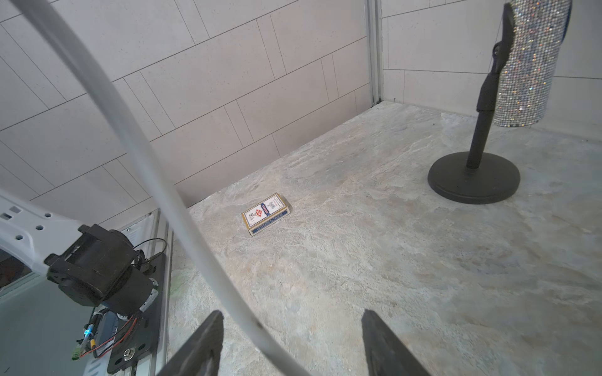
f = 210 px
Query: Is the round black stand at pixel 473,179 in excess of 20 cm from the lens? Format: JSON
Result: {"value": true}
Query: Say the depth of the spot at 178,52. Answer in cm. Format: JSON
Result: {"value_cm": 49.0}
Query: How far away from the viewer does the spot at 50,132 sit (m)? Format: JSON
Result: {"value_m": 0.468}
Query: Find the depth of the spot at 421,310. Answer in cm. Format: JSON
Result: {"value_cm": 24.4}
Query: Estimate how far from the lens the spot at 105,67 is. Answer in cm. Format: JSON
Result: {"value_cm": 45.4}
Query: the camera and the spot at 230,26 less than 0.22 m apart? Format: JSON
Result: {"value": false}
